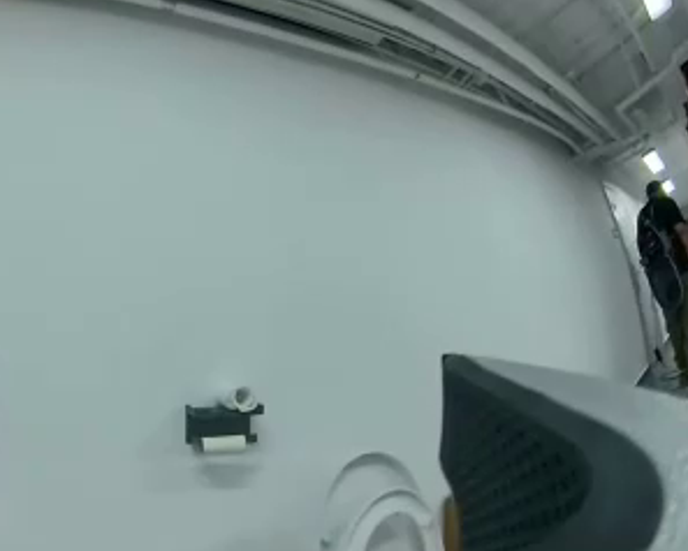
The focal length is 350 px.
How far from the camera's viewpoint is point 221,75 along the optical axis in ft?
3.82

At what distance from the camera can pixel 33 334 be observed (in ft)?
1.98

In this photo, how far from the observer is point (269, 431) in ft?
3.06

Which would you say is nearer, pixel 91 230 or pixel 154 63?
pixel 91 230

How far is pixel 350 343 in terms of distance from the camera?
117.6cm

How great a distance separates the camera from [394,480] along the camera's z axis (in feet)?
2.96

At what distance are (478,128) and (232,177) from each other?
77.28 inches

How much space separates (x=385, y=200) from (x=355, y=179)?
0.16 meters

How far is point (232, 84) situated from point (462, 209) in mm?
1276

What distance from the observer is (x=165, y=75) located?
100.5 centimetres

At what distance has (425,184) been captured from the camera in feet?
5.63

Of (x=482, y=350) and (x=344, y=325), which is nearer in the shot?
(x=344, y=325)

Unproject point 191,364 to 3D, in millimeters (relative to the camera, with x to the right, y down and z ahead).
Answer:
(-369, 242, 841)

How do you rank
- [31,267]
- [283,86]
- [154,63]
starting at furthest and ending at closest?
1. [283,86]
2. [154,63]
3. [31,267]

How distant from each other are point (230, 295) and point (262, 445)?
416 millimetres

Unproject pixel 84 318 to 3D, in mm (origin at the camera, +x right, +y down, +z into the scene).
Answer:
(-600, 136, 691)

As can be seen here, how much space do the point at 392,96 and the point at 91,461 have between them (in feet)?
6.72

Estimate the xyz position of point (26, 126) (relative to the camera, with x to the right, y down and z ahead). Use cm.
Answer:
(-89.2, -41.2, 65.3)

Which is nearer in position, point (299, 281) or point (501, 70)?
point (299, 281)

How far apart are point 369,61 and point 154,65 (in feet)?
3.65

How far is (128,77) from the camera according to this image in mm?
907

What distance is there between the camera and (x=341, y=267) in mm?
1237

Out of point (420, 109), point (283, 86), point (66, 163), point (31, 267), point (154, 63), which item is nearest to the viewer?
point (31, 267)
